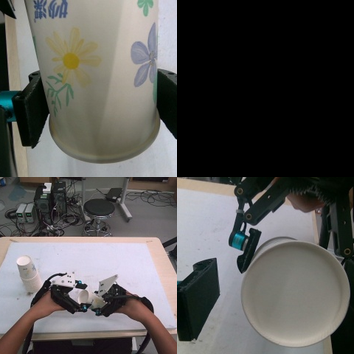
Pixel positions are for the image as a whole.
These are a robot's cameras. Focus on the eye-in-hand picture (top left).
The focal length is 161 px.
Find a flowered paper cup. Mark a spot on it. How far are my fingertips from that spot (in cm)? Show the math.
Where the fingertips would meet: at (101, 97), depth: about 11.2 cm
Flowered paper cup: at (94, 74), depth: about 6.8 cm
Forward = object depth - fingertip depth = 6.8 - 11.2 = -4.4 cm
Right of the fingertips: about -0.6 cm
Down from the fingertips: about -1.3 cm
Distance = sqrt(forward^2 + right^2 + down^2) = sqrt((-4.4)^2 + (-0.6)^2 + (-1.3)^2) = 4.6 cm
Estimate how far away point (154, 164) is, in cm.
18.0
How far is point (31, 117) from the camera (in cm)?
8.0
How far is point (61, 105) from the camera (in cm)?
7.8
